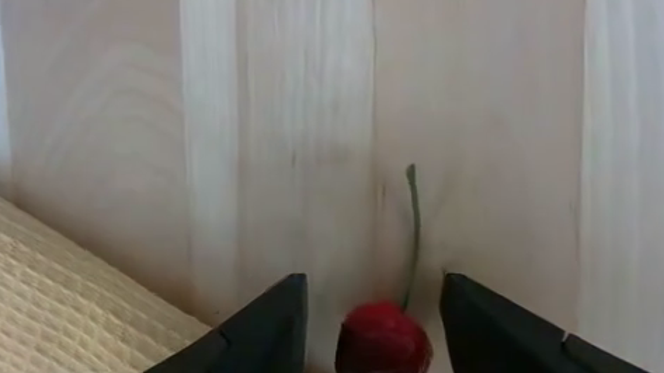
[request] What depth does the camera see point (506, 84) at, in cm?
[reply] 10.4 cm
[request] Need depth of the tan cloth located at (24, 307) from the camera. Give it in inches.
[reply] 3.9 in
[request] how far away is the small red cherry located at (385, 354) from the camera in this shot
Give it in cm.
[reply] 9.5 cm
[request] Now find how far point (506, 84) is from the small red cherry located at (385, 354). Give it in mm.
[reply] 66 mm
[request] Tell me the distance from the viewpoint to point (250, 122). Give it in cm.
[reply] 11.1 cm
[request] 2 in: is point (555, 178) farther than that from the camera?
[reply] yes
